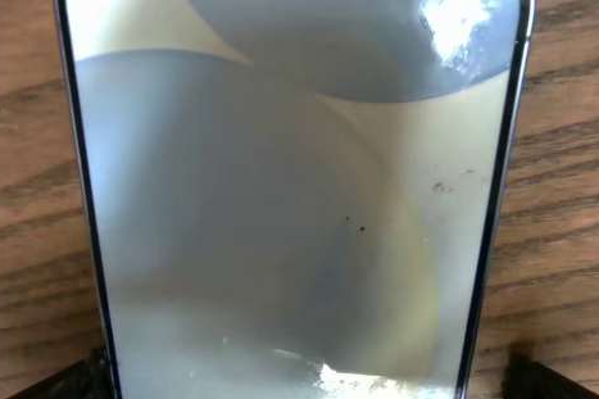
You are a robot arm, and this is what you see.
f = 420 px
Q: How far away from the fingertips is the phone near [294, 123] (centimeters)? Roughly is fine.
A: 6
